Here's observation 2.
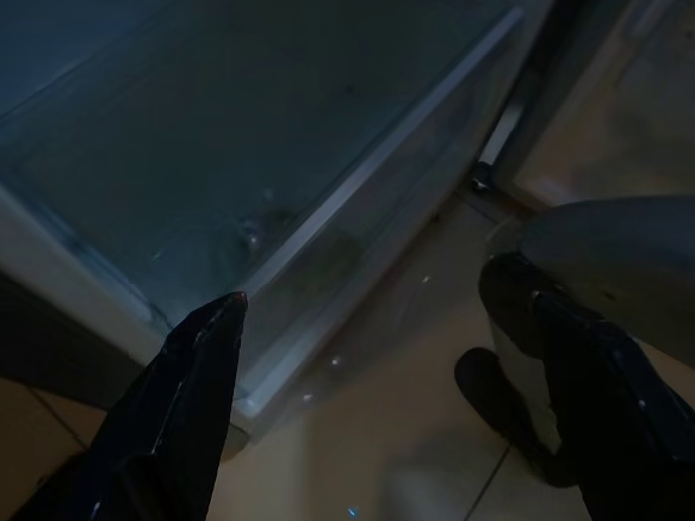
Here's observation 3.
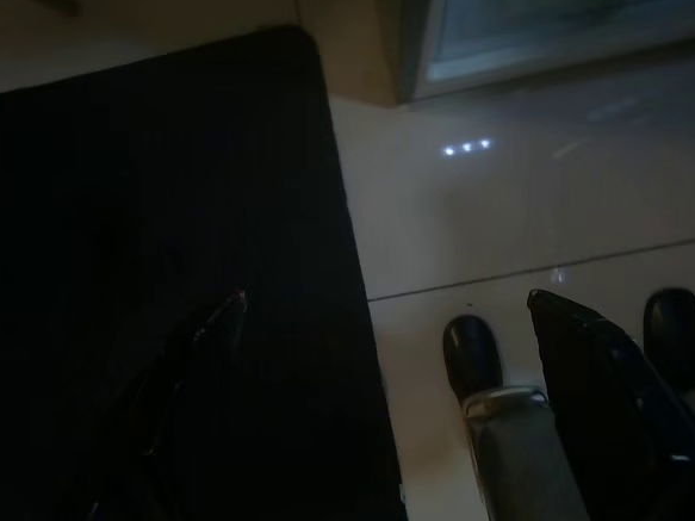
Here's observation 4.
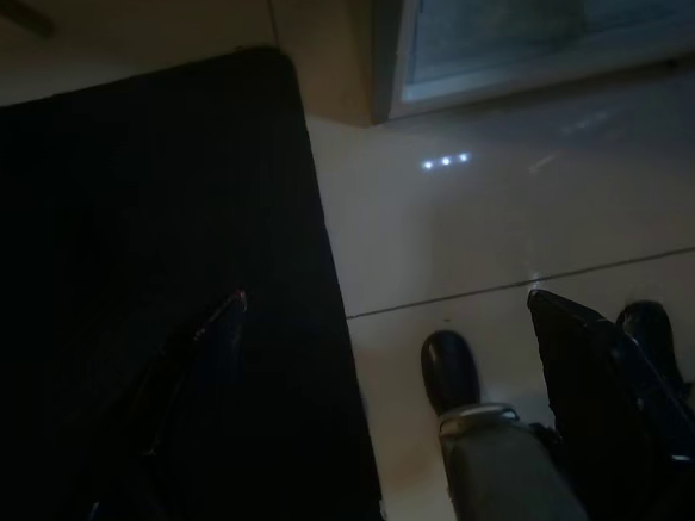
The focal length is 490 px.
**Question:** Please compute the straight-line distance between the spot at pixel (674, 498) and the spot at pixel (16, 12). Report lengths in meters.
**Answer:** 0.845

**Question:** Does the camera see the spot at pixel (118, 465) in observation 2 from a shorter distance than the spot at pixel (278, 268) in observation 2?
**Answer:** Yes

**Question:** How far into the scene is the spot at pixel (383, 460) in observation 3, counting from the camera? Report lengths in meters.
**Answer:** 0.608

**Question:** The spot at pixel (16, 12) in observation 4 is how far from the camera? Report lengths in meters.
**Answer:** 0.657

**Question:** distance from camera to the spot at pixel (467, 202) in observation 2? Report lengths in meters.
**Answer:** 0.766

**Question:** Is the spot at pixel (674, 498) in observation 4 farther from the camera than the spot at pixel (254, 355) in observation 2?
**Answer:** No

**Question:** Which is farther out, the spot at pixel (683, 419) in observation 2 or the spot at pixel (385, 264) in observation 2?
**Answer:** spot at pixel (385, 264) in observation 2

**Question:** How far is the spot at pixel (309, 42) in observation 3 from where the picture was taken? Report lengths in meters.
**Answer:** 0.641

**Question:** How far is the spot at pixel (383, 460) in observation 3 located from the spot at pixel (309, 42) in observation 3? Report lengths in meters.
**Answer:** 0.549

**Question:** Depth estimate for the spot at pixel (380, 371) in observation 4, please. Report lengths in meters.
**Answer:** 0.618

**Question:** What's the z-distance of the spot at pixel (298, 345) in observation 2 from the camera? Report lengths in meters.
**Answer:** 0.569

